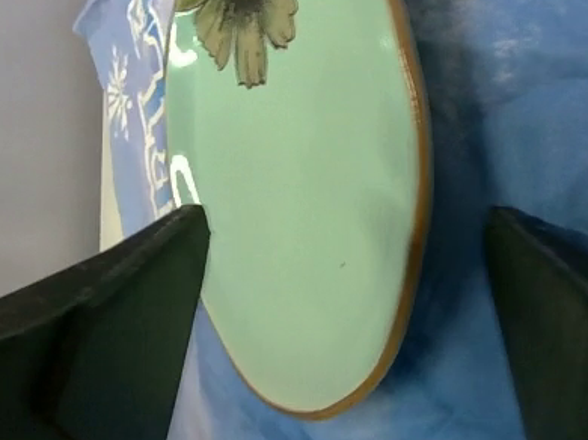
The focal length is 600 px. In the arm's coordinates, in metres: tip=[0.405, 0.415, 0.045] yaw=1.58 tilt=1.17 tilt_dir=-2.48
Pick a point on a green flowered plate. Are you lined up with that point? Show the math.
Green flowered plate: pixel (297, 199)
Where the gripper would land if lowered vertically: (429, 207)
Error right in the picture ≈ -0.069 m
Error up in the picture ≈ -0.005 m
Picture right, in the arm's axes = (cos(yaw), sin(yaw)) = (cos(1.58), sin(1.58)) = (-0.009, 1.000)
Picture up, in the arm's axes = (-sin(yaw), cos(yaw)) = (-1.000, -0.009)
Move = error right × picture right + error up × picture up = -0.069 × (-0.009, 1.000) + (-0.005) × (-1.000, -0.009) = (0.006, -0.069) m
New position = tip + move = (0.405, 0.415) + (0.006, -0.069) = (0.411, 0.346) m
Distance to move = √(0.006² + (-0.069)²) = 0.069 m
Lined up (within 0.02 m)? 0.069 ≥ 0.02, so no
